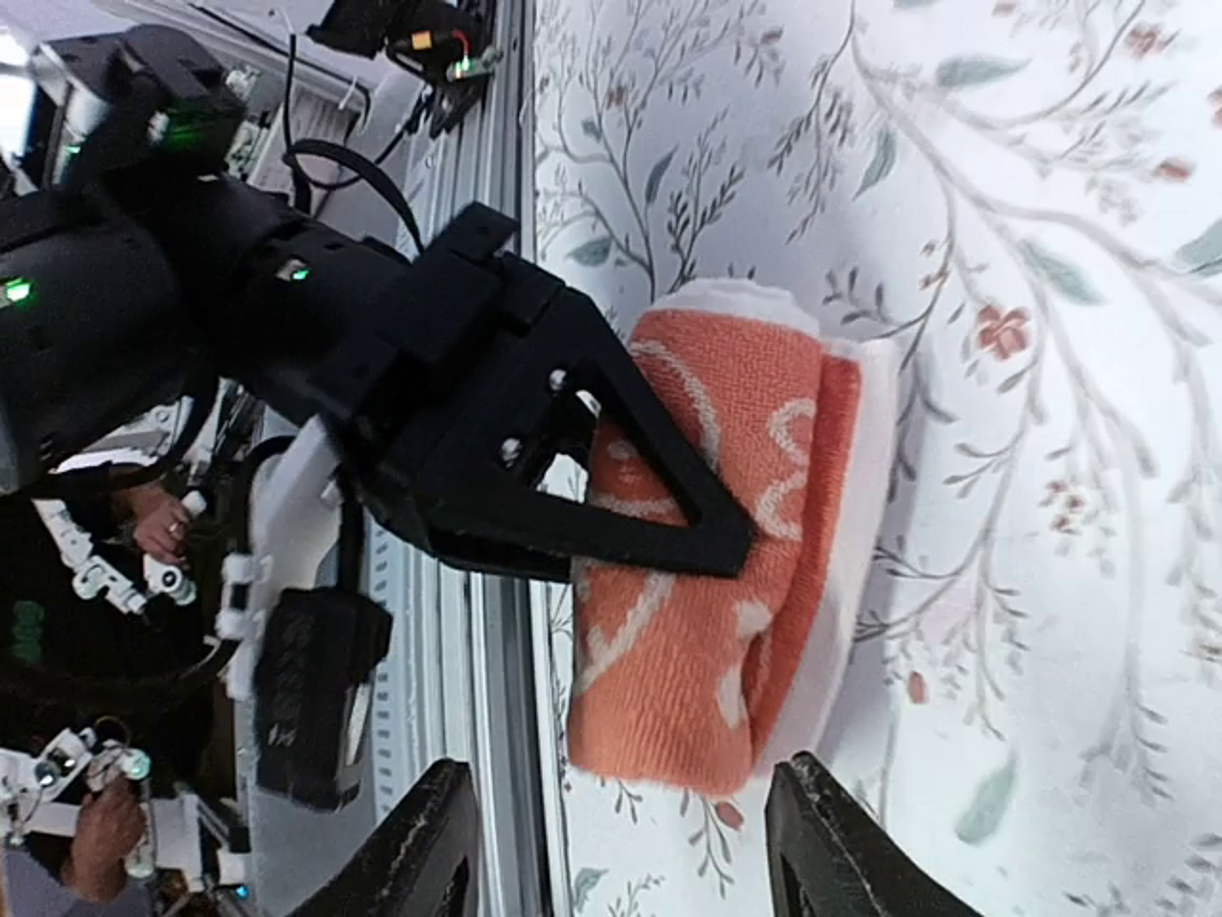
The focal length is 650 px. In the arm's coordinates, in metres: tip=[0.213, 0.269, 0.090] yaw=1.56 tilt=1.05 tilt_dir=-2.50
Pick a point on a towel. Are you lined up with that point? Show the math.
Towel: pixel (707, 679)
Going straight down, the gripper lands at: (865, 723)
Gap right in the image ≈ -0.018 m
Gap up in the image ≈ 0.016 m
Image right, in the arm's axes = (cos(yaw), sin(yaw)) = (cos(1.56), sin(1.56)) = (0.011, 1.000)
Image up, in the arm's axes = (-sin(yaw), cos(yaw)) = (-1.000, 0.011)
Move = gap right · image right + gap up · image up = -0.018 · (0.011, 1.000) + 0.016 · (-1.000, 0.011) = (-0.016, -0.018) m
Goal = tip + move = (0.213, 0.269) + (-0.016, -0.018) = (0.197, 0.251) m
Distance to move = √((-0.016)² + (-0.018)²) = 0.024 m
Lined up (within 0.02 m)? 0.024 ≥ 0.02, so no
